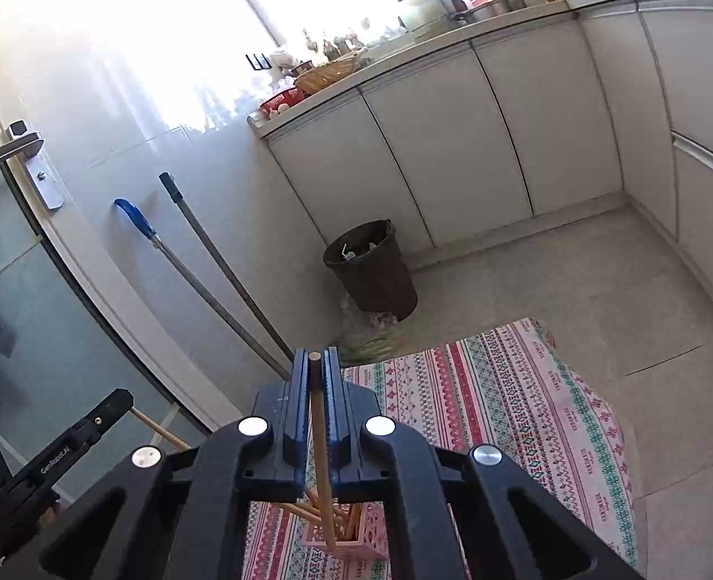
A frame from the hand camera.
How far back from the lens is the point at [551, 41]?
72.3cm
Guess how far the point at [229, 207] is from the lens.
91.3cm
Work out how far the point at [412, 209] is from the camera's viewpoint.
120.1cm
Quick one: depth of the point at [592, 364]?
67.7cm
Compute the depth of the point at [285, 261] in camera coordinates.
109.2cm
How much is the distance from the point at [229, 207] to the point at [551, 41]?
113.9cm
